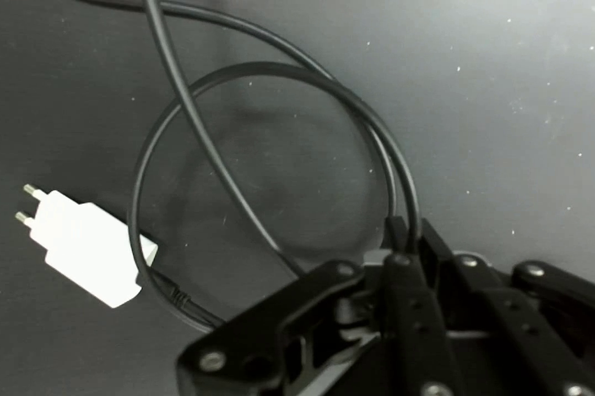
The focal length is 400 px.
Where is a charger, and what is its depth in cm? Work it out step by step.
Location: (79, 232)
Edges: (59, 271), (102, 209)
Size in the image = sqrt((102 - 59)^2 + (271 - 209)^2) = 75 px
True size ≈ 4.6 cm
Distance from the camera = focal length * true size / size in the image = 400 * 4.6 / 75 = 24.5 cm
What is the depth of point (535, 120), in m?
0.229
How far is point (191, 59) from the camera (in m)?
0.219
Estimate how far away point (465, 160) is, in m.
0.235
